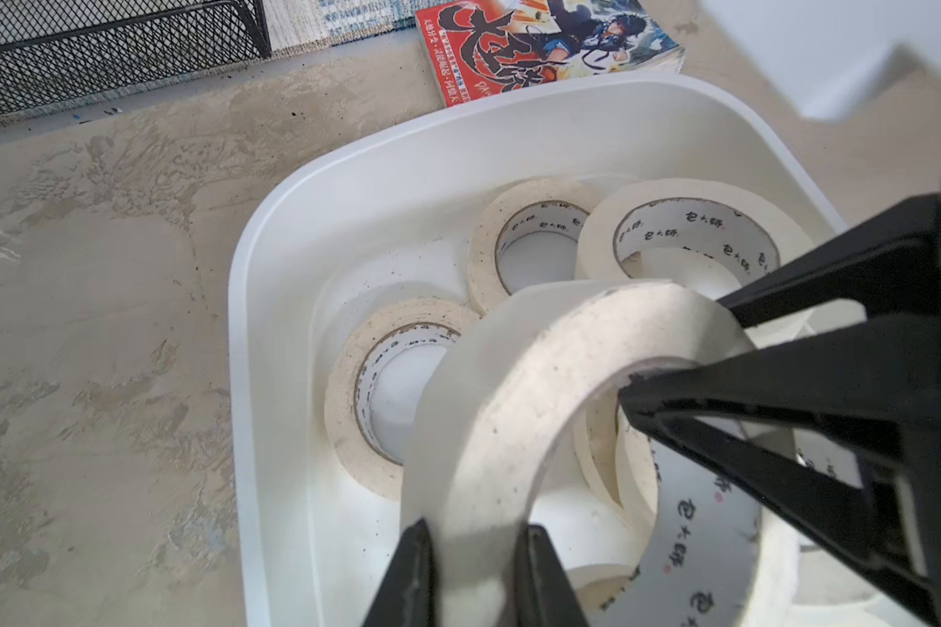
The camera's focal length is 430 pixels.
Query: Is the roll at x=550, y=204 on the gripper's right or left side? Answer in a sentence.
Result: In the photo, the roll at x=550, y=204 is found to the right of the gripper.
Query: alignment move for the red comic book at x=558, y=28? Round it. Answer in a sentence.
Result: Centering the claw on the red comic book at x=558, y=28 means moving it 7 cm right and 12 cm up.
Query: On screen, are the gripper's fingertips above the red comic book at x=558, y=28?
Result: No.
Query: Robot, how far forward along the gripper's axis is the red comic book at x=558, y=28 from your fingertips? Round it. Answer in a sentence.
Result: The approach-axis offset between the TCP and the red comic book at x=558, y=28 is 38 cm.
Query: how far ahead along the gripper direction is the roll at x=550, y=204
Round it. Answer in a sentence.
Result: Moving straight along its axis, the tool tip reaches the level of the roll at x=550, y=204 after 23 cm.
